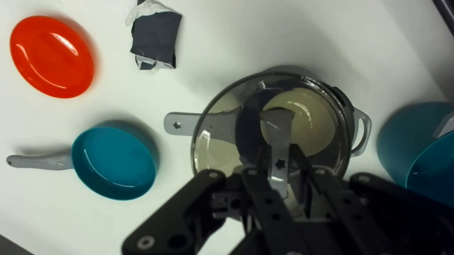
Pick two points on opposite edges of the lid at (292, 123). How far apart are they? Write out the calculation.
Real size ~ 10.6 cm
Opposite edges: (197, 124), (345, 123)
Size in pixels = sqrt((345 - 197)**2 + (124 - 123)**2) = 148 px
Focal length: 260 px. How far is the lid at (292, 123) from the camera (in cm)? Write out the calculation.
Depth = focal length * real size / size in pixels = 260 * 10.6 / 148 = 18.6 cm
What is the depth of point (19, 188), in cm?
40.8
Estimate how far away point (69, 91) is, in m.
0.321
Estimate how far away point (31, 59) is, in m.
0.306
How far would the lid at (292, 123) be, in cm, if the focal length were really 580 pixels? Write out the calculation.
Depth = focal length * real size / size in pixels = 580 * 10.6 / 148 = 41.5 cm
